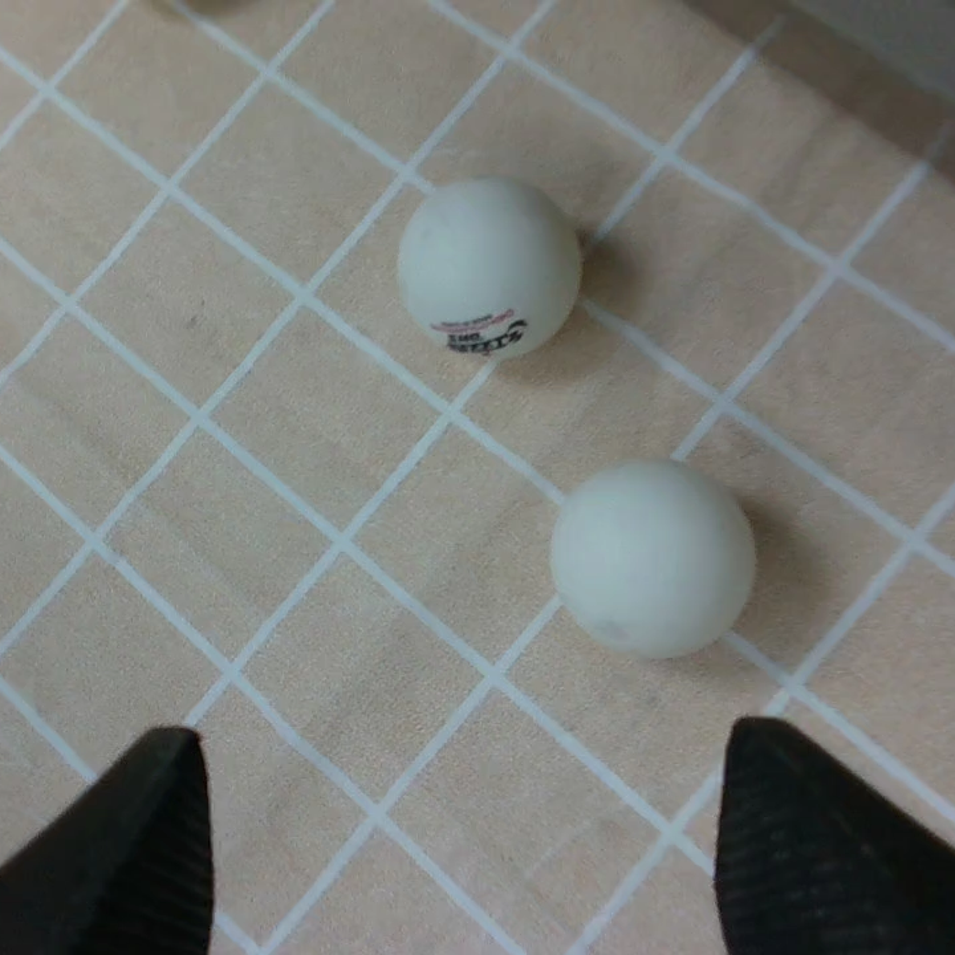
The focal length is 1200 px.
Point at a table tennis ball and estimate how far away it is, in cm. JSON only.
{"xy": [491, 256], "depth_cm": 24.5}
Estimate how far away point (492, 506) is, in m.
0.27
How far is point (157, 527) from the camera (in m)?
0.29
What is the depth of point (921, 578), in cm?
24.8
